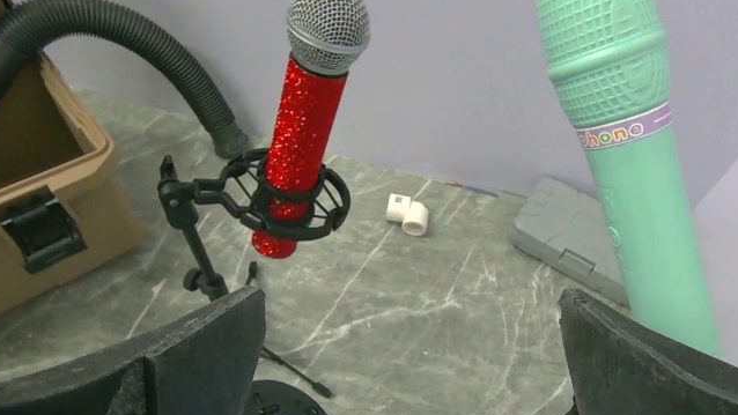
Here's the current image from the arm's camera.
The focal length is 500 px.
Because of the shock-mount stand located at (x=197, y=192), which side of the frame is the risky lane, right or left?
Left.

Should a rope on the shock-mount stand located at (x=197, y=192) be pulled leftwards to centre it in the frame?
No.

